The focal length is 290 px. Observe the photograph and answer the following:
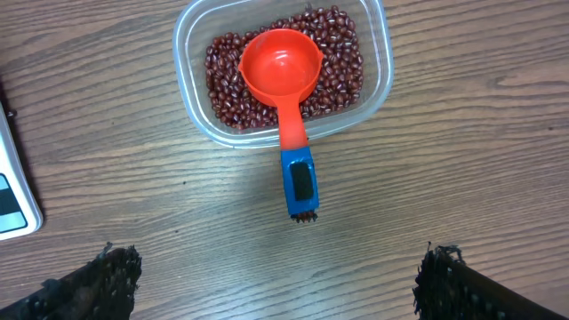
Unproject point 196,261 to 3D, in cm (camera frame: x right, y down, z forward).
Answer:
(-8.9, 10.7, 29.9)

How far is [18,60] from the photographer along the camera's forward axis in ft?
0.889

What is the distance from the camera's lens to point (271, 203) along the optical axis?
29.6cm

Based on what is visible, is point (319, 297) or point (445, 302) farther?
point (319, 297)

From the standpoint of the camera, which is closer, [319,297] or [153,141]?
[153,141]

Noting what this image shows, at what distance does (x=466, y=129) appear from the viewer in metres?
0.298

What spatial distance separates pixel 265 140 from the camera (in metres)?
0.216

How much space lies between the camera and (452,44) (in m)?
0.289

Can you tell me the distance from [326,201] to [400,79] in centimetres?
14.4

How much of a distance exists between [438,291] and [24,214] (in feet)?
1.125

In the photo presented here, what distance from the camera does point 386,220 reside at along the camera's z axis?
304mm

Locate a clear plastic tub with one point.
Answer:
(189, 49)

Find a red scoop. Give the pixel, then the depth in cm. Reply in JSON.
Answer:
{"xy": [280, 66], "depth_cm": 24.8}

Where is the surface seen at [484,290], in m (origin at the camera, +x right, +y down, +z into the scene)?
(0.048, 0.031, 0.068)

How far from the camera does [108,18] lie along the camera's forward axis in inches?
10.68

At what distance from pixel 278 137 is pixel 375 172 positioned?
0.131 meters

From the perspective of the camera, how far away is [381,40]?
0.215m

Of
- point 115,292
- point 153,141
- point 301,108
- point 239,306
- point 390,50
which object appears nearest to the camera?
point 115,292

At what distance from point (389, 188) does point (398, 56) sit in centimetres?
13.4
